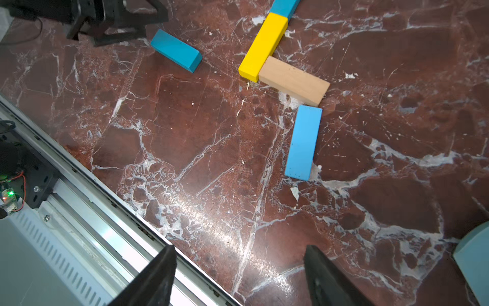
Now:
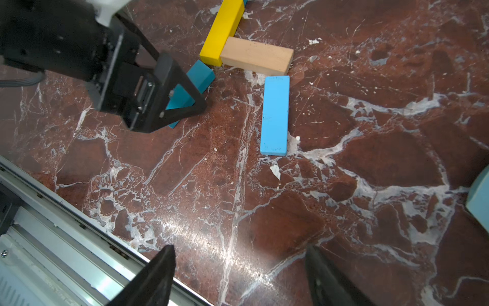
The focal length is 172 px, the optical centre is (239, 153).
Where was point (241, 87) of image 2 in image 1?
[273, 107]
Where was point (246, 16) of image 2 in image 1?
[288, 34]
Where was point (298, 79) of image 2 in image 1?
[329, 111]
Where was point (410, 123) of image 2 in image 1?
[423, 173]
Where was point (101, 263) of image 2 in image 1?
[131, 241]
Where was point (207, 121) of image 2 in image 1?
[238, 134]
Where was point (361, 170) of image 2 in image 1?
[370, 207]
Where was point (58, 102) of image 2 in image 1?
[95, 85]
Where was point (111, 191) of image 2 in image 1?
[143, 181]
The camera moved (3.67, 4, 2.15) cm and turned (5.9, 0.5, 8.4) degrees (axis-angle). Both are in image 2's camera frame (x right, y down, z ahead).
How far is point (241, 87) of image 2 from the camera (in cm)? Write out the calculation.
Same point in image 1: (273, 107)
Lens distortion: small
With the camera's turn undone = (273, 107) rotated by (-5.9, -0.5, -8.4) degrees = (265, 121)
Parallax in y = 121 - 87 = 34 px
Pixels from centre = 121 - 153 = -32 px
Depth = (focal length * move down - pixels from centre * move ahead) / parallax = (172 * 4 - (-32) * 2.15) / 34 = (688 - (-68.8)) / 34 = 756.8 / 34 = 22.3 cm
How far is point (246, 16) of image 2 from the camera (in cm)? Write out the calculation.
Same point in image 1: (288, 34)
Lens distortion: small, but non-square pixels can throw off triangulation
Depth: about 25.1 cm
